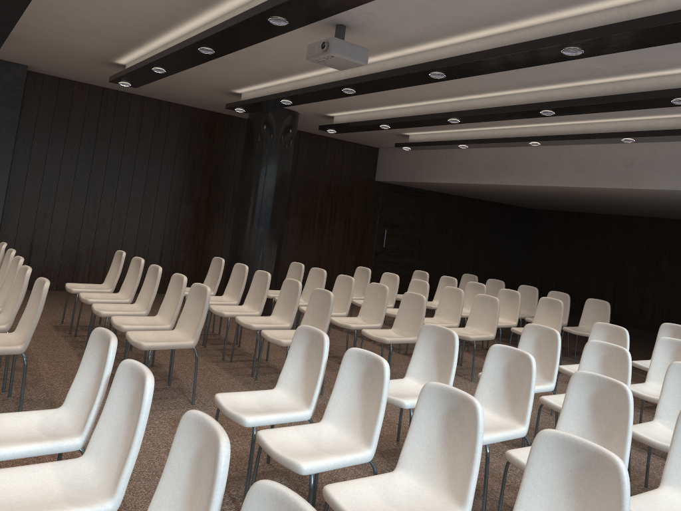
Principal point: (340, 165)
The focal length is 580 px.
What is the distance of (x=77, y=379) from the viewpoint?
9.62ft

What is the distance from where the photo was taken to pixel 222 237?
33.6ft

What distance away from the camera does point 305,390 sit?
3490 millimetres

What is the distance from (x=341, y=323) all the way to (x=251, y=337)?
1.44m

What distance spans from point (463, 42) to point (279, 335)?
307 centimetres

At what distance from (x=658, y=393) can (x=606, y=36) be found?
126 inches

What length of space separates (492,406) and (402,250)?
8.99m

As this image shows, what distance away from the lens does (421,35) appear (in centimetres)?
479

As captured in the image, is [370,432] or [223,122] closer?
[370,432]

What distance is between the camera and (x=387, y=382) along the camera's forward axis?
9.66 ft

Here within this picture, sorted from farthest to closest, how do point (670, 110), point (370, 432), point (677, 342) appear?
point (670, 110) > point (677, 342) > point (370, 432)

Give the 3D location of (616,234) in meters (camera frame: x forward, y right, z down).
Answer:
(13.46, 6.38, 1.60)

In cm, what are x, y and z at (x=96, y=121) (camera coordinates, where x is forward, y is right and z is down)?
(902, -378, -68)

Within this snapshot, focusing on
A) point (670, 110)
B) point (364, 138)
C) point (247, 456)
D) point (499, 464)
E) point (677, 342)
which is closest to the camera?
point (247, 456)

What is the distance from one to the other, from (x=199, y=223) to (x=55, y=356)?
468cm

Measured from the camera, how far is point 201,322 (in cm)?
466

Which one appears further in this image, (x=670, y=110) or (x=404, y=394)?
(x=670, y=110)

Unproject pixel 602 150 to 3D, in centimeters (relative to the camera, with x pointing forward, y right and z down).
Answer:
(823, 370, -22)

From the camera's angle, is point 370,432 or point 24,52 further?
point 24,52

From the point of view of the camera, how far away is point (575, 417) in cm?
331

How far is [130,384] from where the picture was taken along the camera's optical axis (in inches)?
94.4

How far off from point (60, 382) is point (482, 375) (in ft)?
10.9

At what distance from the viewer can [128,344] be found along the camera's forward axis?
4845mm
